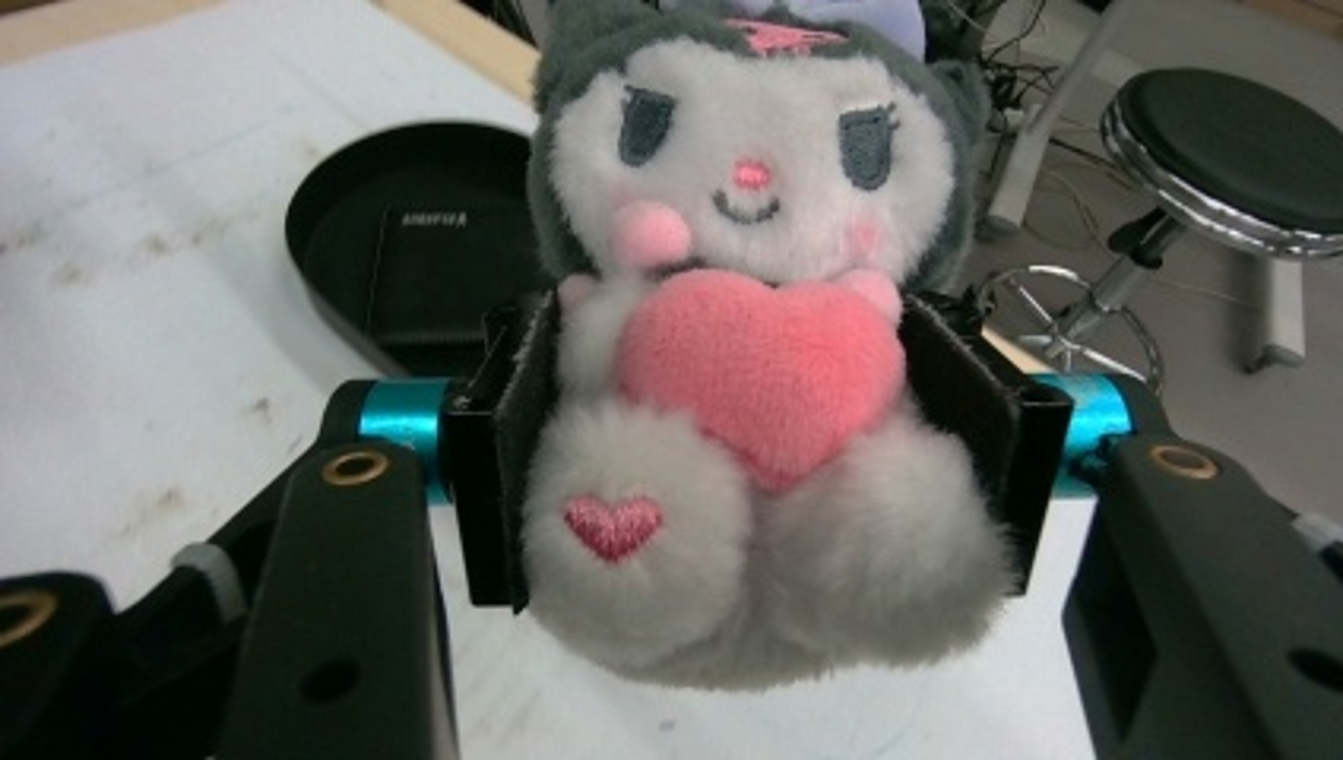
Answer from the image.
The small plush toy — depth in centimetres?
Approximately 8.3 centimetres.
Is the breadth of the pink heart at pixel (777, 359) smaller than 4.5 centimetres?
yes
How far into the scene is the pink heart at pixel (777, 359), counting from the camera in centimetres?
8.3 centimetres or so.
